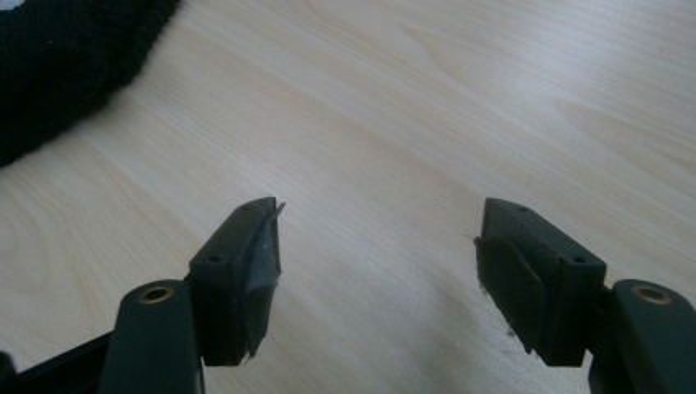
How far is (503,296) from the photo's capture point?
0.279ft

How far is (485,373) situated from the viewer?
0.353 ft

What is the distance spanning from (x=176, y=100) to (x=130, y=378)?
14.8 centimetres

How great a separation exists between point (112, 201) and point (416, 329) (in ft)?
0.417

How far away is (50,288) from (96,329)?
0.026 m

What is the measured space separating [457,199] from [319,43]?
107mm

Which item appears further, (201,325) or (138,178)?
(138,178)

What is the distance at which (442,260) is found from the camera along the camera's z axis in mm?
125

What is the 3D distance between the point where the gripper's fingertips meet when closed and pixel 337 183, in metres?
0.034

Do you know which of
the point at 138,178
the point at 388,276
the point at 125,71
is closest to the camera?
the point at 388,276

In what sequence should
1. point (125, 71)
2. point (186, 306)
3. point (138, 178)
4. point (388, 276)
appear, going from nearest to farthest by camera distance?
1. point (186, 306)
2. point (388, 276)
3. point (138, 178)
4. point (125, 71)

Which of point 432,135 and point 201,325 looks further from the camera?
point 432,135

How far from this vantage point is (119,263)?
0.130 m

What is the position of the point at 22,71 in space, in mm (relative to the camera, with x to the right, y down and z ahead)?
(-135, -52, 148)

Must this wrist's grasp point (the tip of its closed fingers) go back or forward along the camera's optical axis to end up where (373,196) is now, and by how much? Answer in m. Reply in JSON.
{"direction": "forward", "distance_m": 0.026}

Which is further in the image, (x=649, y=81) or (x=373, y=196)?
(x=649, y=81)

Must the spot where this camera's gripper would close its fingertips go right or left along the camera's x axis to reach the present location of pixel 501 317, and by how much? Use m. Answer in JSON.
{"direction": "right", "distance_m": 0.041}

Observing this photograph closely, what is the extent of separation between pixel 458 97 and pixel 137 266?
0.486ft

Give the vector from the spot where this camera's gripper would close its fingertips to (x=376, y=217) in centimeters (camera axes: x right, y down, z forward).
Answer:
(0.2, 0.1, 2.2)

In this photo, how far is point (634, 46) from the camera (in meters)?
0.171

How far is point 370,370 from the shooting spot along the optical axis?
0.110 meters

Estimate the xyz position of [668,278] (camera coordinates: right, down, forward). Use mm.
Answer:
(108, 27, 119)

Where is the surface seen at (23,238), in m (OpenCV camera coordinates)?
(-0.125, 0.016, 0.136)

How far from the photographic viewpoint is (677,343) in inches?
2.06

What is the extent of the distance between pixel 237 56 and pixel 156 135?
0.057m

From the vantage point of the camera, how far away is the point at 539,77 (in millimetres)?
164

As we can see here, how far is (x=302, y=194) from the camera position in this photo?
0.140 metres
